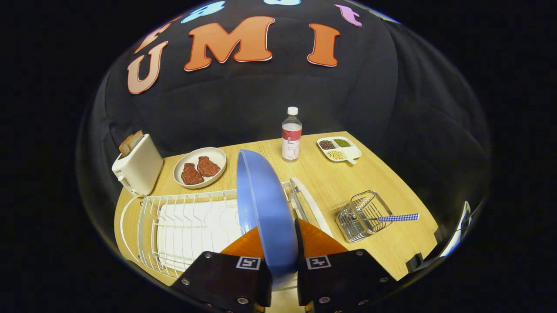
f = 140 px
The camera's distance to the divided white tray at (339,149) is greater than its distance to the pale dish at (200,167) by 8.6 centimeters.
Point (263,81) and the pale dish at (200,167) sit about 40.8 centimeters from each other.
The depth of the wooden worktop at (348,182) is 36.5 centimeters.
